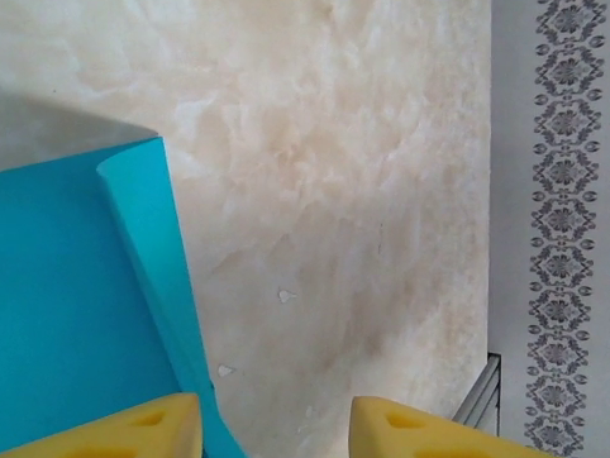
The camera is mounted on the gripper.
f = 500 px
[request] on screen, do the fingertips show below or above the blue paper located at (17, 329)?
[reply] below
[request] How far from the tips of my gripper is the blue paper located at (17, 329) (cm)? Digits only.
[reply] 8.6
